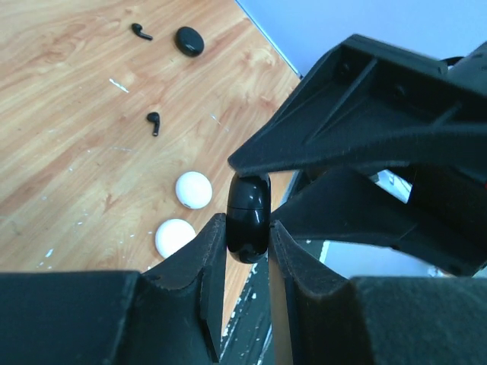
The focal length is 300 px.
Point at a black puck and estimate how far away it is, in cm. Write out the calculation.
Location: (188, 39)
Opposite edges: (178, 30), (200, 52)
Apparent span = √((200 - 178)² + (52 - 30)²) = 31 px
Real span ≈ 4.7 cm
Depth = focal length · real span / apparent span = 300 · 4.7 / 31 = 45.5 cm
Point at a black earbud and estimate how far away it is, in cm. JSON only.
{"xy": [135, 26], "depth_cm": 42.1}
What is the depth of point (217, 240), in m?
0.106
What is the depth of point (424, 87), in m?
0.115
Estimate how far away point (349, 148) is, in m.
0.117
